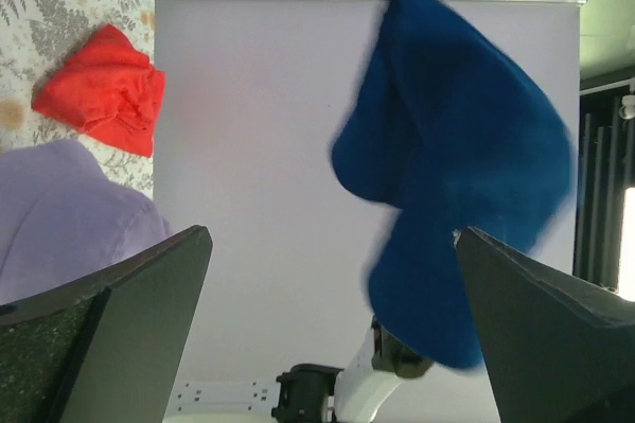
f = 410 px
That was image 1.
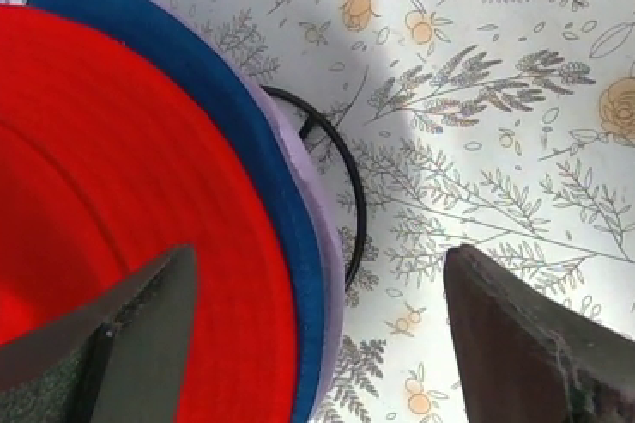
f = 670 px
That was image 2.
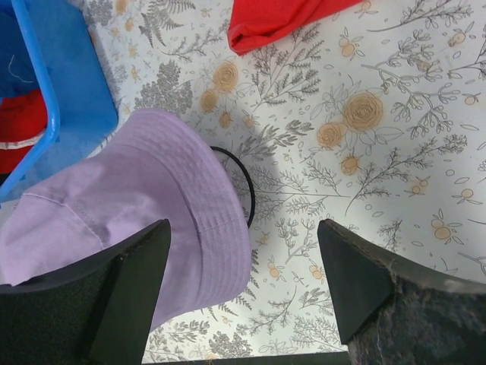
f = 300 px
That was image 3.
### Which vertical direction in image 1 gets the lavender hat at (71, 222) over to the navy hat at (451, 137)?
up

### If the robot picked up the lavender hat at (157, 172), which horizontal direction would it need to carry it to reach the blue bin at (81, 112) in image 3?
left

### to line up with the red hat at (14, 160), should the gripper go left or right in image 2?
left

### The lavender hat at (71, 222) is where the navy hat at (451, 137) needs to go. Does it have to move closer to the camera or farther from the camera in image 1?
farther

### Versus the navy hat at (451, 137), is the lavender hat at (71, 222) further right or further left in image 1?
left

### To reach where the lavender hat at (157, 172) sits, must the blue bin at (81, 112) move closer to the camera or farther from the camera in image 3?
closer

